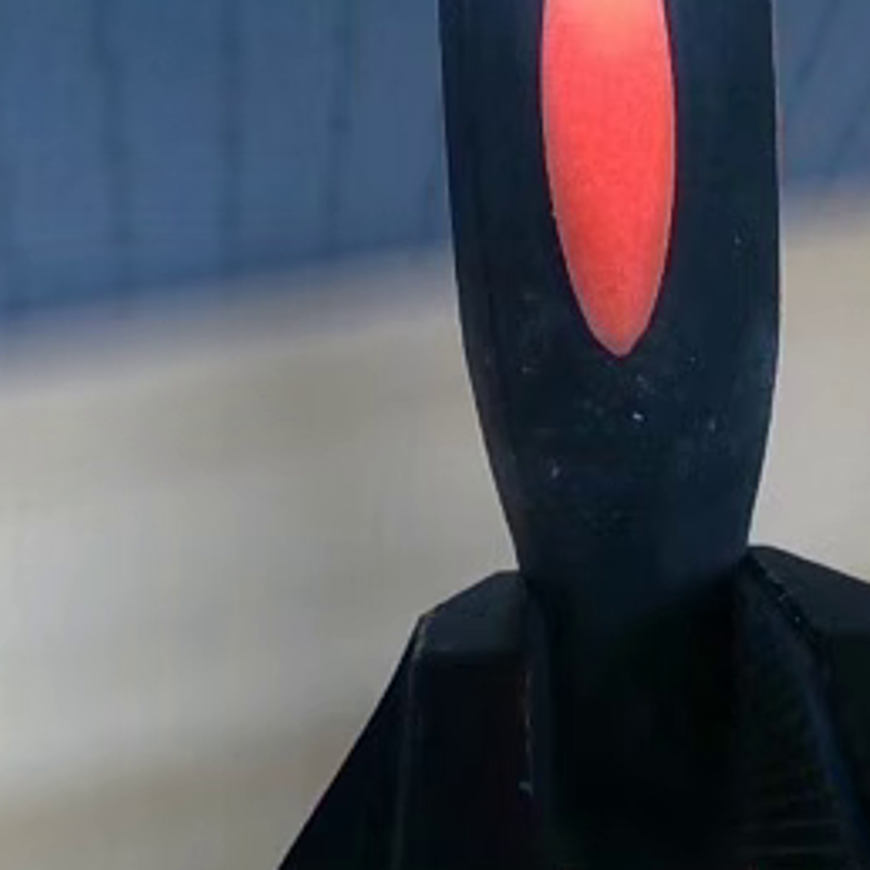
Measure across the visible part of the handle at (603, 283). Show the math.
Actual size ≈ 2.2 cm
Opposite edges: (459, 289), (775, 276)
Apparent size = √((775 − 459)² + (289 − 276)²) = 316 px
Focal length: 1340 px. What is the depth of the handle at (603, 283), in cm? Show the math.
Distance from the camera = focal length × actual size ÷ apparent size = 1340 × 2.2 ÷ 316 = 9.3 cm
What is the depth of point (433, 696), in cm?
7.7
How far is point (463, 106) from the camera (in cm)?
9.3
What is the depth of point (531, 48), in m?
0.088
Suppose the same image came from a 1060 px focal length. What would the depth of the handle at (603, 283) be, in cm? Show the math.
Distance from the camera = focal length × actual size ÷ apparent size = 1060 × 2.2 ÷ 316 = 7.4 cm
